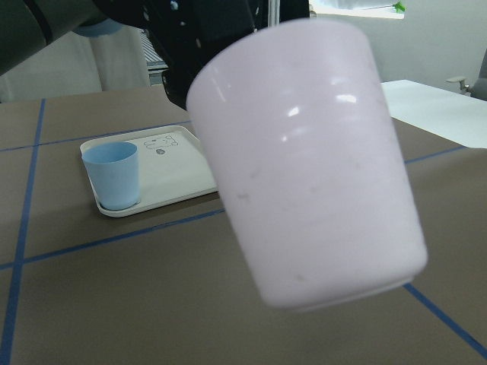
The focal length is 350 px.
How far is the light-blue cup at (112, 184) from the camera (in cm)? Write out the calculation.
True size ~ 9.8 cm
Edge pixels: (108, 143), (115, 209)
Size in pixels = sqrt((115 - 108)**2 + (209 - 143)**2) = 66 px
Distance = focal length * true size / size in pixels = 350 * 9.8 / 66 = 52.0 cm
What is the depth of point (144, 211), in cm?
52.3
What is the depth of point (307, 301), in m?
0.136
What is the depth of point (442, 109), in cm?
123.0
